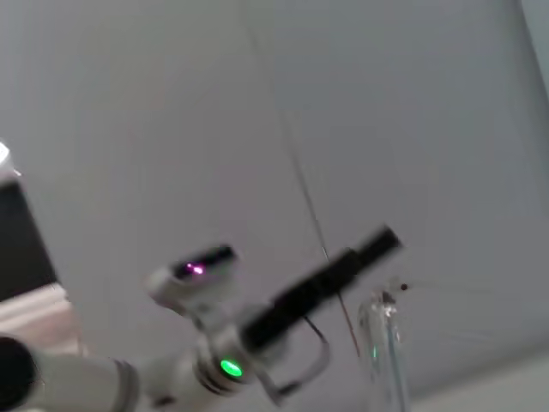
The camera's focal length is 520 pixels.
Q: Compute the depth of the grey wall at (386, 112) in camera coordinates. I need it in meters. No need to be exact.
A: That's 0.74m.
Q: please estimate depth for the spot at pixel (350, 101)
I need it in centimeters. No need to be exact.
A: Its depth is about 74cm.
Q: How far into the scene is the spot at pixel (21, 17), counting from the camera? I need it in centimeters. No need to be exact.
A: Looks like 73cm.
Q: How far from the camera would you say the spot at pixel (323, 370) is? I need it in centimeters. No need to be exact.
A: Roughly 78cm.
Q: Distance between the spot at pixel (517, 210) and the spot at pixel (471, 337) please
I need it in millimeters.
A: My estimate is 198mm.
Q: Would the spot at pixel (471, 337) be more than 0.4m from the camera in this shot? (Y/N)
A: Y
